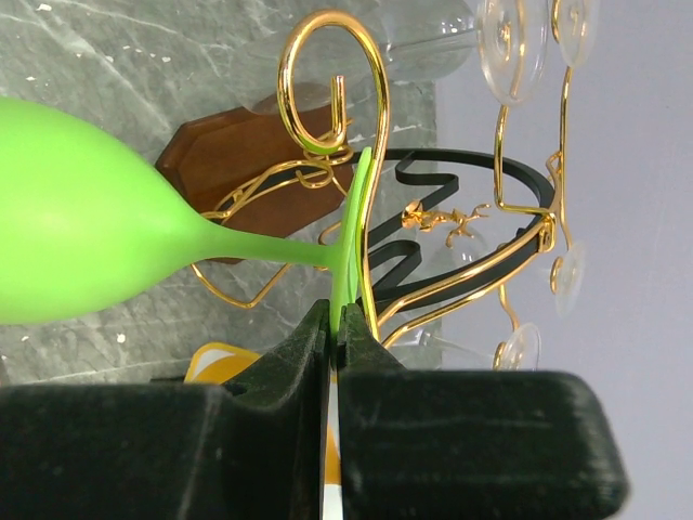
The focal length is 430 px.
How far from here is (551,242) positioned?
0.794ft

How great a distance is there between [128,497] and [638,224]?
0.571 meters

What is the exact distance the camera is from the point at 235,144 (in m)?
0.390

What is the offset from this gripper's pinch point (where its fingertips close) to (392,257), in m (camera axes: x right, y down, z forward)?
(0.025, -0.017, 0.092)

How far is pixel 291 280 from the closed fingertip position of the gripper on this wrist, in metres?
0.349

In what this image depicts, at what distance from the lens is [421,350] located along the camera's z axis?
0.729 meters

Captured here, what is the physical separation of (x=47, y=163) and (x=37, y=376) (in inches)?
11.17

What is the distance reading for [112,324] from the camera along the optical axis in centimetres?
35.9

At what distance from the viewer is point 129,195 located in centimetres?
13.4

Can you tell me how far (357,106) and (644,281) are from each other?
39.8cm

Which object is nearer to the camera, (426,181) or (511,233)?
(426,181)

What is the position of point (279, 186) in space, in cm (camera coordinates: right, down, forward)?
(-7.4, -6.9, 42.2)

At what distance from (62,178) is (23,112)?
0.026 meters

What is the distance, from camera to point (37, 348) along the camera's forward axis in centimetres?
32.4

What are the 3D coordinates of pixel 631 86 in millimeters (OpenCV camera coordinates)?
(294, -181, 446)

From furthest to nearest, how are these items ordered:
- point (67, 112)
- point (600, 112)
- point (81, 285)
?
point (600, 112) → point (67, 112) → point (81, 285)

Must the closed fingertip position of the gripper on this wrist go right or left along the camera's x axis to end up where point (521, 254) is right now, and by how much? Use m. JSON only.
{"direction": "right", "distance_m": 0.092}

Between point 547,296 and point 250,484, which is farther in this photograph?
point 547,296

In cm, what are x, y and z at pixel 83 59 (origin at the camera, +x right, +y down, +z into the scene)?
(-19.8, -14.4, 30.7)

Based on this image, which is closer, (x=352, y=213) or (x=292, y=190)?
(x=352, y=213)

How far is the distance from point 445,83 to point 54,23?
1.516 ft

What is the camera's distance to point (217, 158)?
0.380 m

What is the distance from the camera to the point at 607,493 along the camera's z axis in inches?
1.17

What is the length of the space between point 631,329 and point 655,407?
0.107 metres

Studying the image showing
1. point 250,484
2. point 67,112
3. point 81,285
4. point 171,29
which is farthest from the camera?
point 171,29

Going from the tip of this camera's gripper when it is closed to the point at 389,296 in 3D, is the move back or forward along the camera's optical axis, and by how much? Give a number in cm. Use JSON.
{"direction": "forward", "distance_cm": 5.5}

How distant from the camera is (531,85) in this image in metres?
0.219
